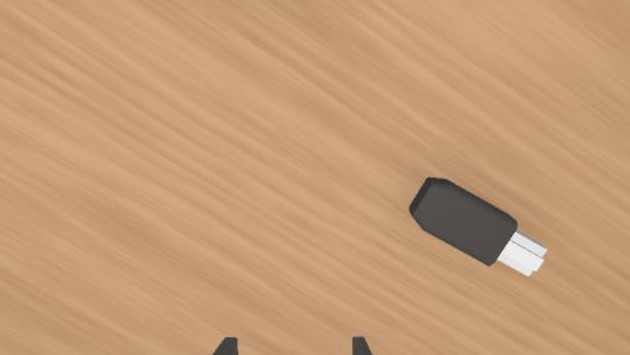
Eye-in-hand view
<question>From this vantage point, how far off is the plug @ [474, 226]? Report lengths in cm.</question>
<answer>19.6 cm.</answer>
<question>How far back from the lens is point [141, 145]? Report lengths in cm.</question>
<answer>20.3 cm.</answer>
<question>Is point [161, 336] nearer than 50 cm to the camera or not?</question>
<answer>Yep.</answer>
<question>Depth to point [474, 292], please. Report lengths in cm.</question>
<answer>21.5 cm.</answer>
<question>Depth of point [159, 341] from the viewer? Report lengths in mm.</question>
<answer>222 mm.</answer>
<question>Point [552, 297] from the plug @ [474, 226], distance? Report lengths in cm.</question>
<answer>4.9 cm.</answer>
